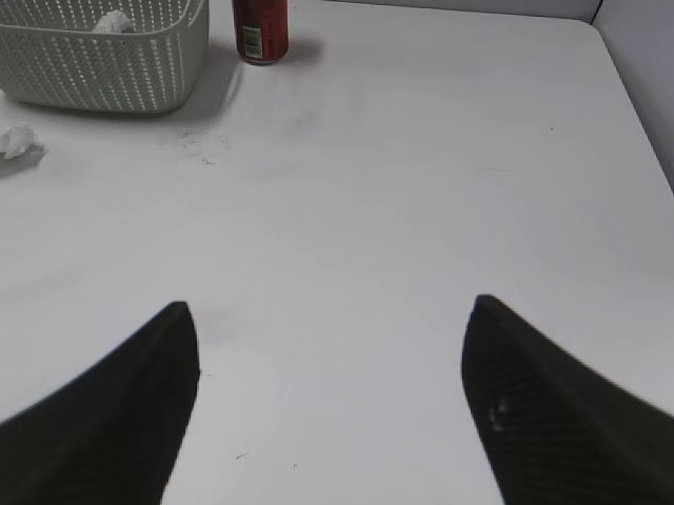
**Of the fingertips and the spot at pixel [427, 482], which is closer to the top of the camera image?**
The fingertips

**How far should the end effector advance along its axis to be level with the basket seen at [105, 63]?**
35.2 cm

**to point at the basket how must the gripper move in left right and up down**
Left 18.0 cm, up 2.3 cm

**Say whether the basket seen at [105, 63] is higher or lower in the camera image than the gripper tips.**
Higher

